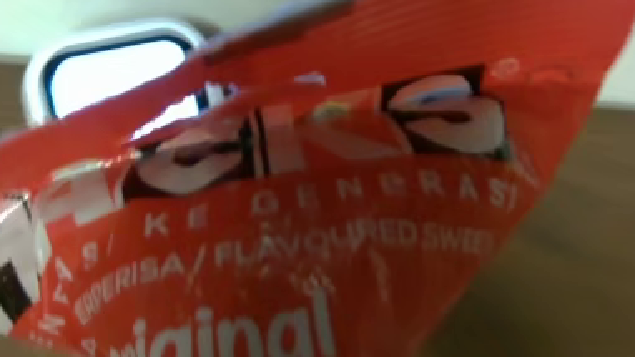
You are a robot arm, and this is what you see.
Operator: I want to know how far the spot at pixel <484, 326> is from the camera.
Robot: About 12.0in
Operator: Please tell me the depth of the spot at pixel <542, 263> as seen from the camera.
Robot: About 12.9in
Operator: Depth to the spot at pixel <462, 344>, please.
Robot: About 11.8in
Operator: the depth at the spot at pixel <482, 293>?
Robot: About 12.3in
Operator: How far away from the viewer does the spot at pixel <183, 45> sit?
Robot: About 9.6in
